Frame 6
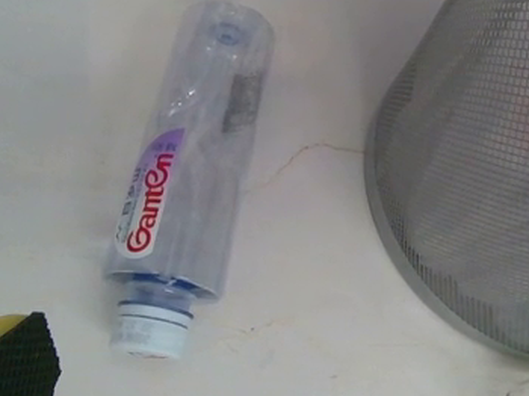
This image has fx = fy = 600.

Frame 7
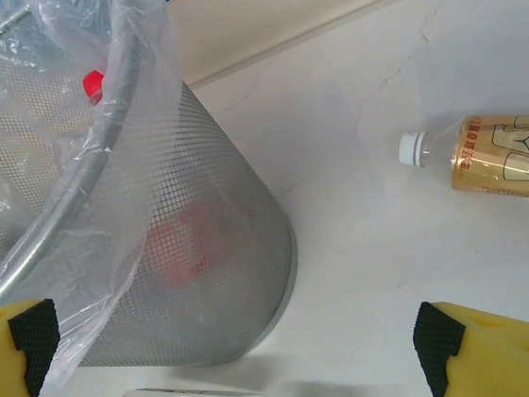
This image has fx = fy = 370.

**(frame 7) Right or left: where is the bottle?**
Right

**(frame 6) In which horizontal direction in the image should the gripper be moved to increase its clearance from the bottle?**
Right

